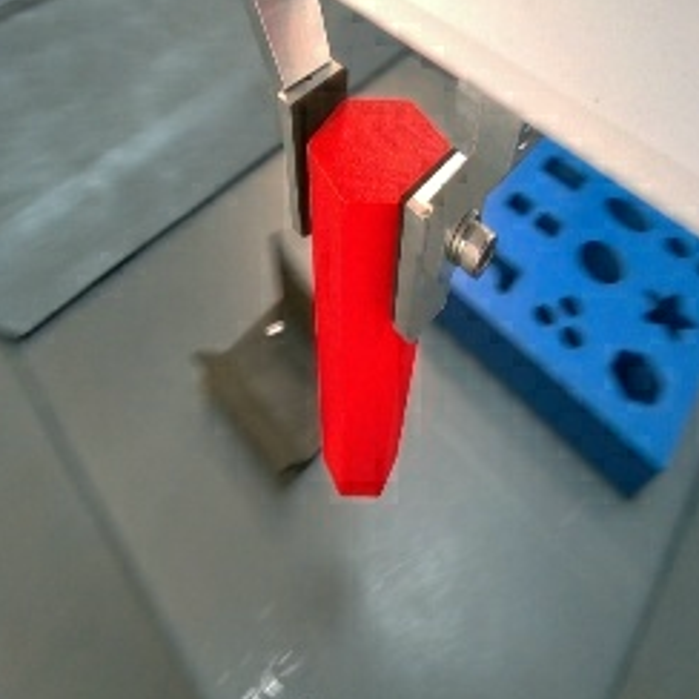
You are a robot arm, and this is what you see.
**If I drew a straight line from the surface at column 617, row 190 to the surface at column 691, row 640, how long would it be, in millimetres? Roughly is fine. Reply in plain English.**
The distance of the surface at column 617, row 190 from the surface at column 691, row 640 is about 325 millimetres.

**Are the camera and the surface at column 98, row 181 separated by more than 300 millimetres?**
Yep.

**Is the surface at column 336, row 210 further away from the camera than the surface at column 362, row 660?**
Nope.

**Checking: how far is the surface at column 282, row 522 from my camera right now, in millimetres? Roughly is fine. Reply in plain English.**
The range from the camera to the surface at column 282, row 522 is 366 millimetres.

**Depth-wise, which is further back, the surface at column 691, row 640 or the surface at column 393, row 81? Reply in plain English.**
Given the surface at column 691, row 640 and the surface at column 393, row 81, the farther one from the lens is the surface at column 393, row 81.

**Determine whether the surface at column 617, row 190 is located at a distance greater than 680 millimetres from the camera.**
Nope.

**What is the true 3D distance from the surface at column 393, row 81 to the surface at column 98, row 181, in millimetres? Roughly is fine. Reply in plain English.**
The vector from the surface at column 393, row 81 to the surface at column 98, row 181 has a length of 404 millimetres.

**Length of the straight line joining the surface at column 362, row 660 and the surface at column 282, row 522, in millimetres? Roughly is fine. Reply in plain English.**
distance from the surface at column 362, row 660 to the surface at column 282, row 522 is roughly 99 millimetres

